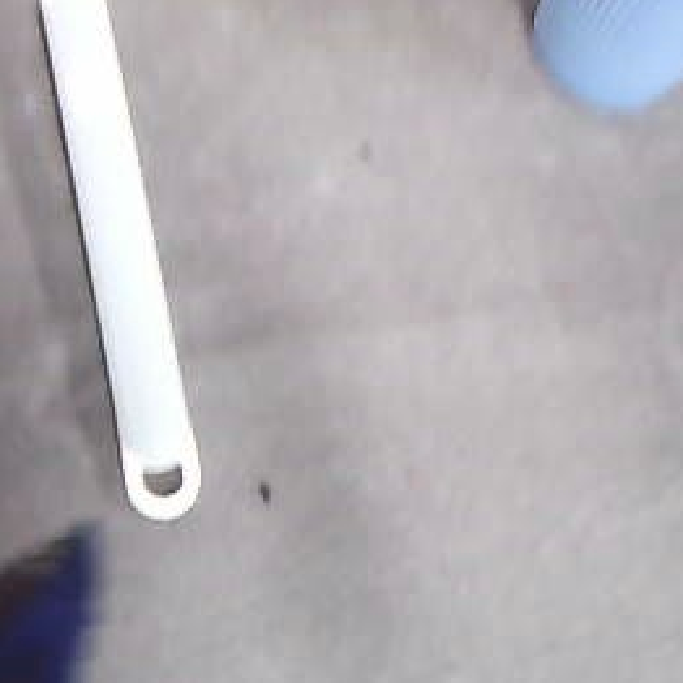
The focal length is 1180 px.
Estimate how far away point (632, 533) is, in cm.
35.9
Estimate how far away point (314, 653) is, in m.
0.314
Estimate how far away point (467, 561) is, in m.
0.338
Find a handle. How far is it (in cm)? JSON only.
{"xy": [134, 321], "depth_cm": 32.6}
